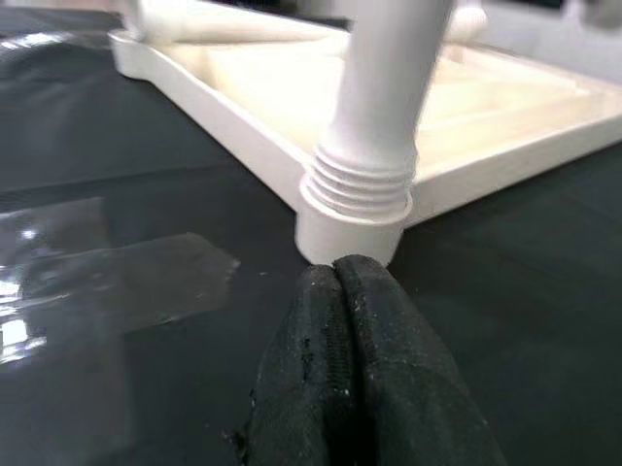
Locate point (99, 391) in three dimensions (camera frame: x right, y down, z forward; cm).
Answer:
(-7.0, 5.3, 13.1)

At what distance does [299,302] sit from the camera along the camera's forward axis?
75 millimetres

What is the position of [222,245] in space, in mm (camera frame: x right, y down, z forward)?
(-45, 6, 197)

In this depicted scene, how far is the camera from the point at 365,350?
64mm

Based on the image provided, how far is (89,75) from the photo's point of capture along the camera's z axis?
0.35 m

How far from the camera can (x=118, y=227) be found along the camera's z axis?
0.20 metres

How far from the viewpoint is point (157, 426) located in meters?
0.12

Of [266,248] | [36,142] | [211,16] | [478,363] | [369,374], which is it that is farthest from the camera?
[211,16]

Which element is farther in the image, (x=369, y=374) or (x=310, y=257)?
(x=310, y=257)

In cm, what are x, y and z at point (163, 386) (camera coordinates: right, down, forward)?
(-5.1, 5.3, 13.5)

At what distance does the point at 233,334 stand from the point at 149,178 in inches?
4.89

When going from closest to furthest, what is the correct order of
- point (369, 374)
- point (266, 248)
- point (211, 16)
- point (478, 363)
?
point (369, 374) < point (478, 363) < point (266, 248) < point (211, 16)

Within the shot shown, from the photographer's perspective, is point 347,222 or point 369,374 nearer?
point 369,374

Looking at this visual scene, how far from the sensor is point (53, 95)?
305 millimetres

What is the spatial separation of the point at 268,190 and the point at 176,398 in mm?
138

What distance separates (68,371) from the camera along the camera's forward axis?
0.14m

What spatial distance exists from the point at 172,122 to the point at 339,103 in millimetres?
185

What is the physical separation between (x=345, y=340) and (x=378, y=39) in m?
0.11

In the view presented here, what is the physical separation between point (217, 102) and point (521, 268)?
8.07 inches

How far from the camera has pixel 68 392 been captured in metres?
0.13

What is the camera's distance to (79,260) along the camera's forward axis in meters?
0.17

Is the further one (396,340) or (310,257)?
(310,257)
